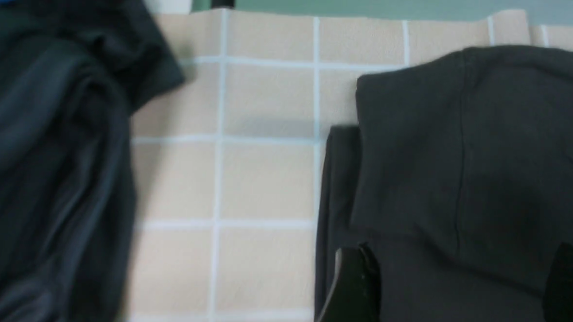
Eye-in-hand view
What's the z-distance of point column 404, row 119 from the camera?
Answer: 20.3cm from the camera.
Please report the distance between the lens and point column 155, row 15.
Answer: Approximately 20.8cm.
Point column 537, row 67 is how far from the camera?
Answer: About 21.2cm.
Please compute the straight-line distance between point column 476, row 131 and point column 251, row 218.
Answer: 11.1cm
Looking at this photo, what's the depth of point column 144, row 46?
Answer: Roughly 19.3cm.
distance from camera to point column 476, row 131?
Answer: The camera is 20.2cm from point column 476, row 131.
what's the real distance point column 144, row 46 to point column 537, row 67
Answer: Best guess: 18.4cm.
